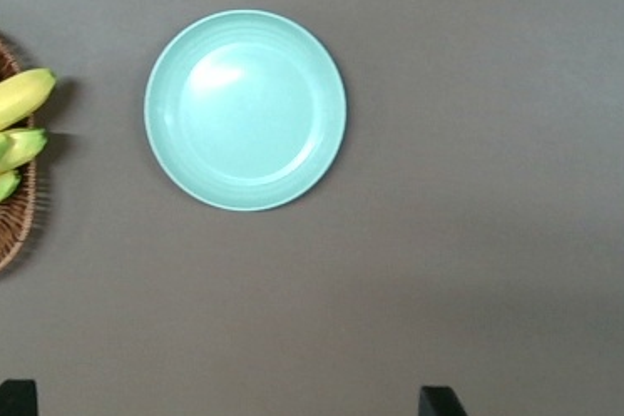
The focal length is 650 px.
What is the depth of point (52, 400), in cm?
71.6
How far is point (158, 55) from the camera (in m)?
0.668
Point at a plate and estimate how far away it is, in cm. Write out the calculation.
Location: (243, 94)
Endpoints: (144, 110), (345, 110)
Size in pixels = 345 − 144 = 201 px
True size ≈ 20.1 cm
Depth = focal length × true size / size in pixels = 650 × 20.1 / 201 = 65.0 cm
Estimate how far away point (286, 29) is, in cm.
64.1
